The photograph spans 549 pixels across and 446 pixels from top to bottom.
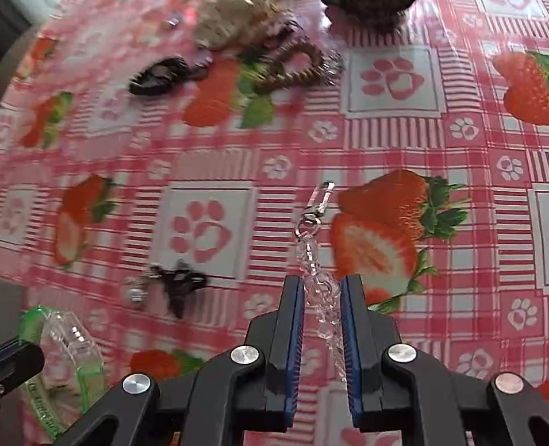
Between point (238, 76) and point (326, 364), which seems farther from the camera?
point (238, 76)

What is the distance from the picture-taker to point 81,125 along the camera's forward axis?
1.068 ft

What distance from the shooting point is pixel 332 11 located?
280 millimetres

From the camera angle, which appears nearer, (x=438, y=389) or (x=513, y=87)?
(x=438, y=389)

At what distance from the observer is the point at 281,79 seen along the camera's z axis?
256 millimetres

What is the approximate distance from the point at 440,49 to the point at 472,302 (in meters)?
0.195

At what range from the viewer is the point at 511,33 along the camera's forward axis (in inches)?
8.67

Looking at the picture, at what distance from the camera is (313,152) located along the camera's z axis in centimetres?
23.5

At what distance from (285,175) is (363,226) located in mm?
63

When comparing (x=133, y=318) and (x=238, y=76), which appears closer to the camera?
(x=133, y=318)

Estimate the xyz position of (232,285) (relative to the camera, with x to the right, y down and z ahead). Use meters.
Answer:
(-0.027, 0.039, 0.220)

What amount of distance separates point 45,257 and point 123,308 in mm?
117

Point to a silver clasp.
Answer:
(311, 220)

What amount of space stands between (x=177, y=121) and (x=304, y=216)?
0.470ft

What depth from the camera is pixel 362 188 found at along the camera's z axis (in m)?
0.216

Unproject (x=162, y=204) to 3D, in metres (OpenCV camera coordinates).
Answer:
(-0.084, -0.013, 0.256)

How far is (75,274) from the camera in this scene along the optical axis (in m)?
0.262

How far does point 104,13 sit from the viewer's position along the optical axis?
1.355 ft
